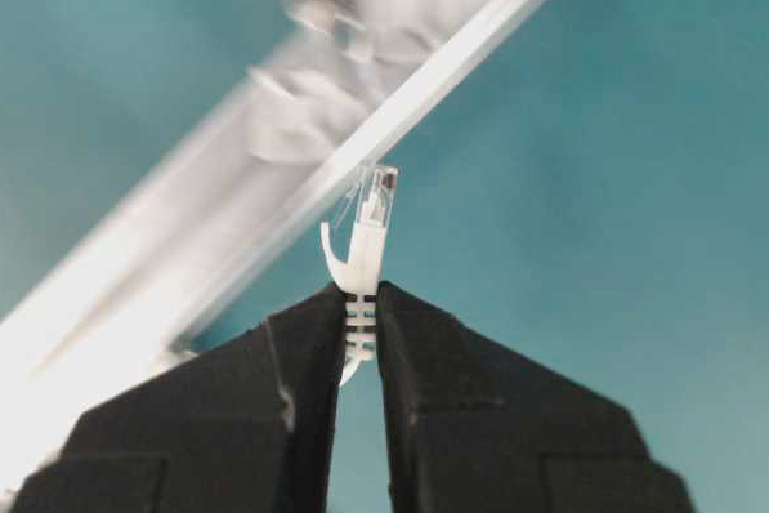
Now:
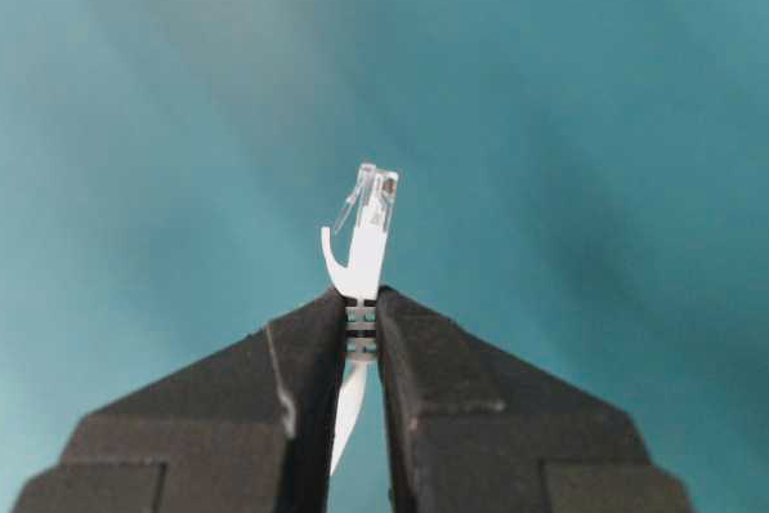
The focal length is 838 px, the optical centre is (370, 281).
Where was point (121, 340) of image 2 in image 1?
out of view
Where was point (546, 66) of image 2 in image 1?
out of view
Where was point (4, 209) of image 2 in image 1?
out of view
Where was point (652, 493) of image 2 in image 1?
on the gripper
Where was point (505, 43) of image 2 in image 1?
out of view
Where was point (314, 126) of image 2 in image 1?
out of view
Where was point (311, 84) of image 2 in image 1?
out of view
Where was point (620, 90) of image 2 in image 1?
out of view
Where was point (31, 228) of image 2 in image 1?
out of view
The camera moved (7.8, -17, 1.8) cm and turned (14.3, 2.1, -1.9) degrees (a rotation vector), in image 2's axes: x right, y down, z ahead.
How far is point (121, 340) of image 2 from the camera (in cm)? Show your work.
Same point in image 1: out of view, so can't triangulate
Depth by eye ≈ 24.4 cm
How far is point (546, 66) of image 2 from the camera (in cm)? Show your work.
Same point in image 1: out of view, so can't triangulate
Depth by eye ≈ 26.2 cm
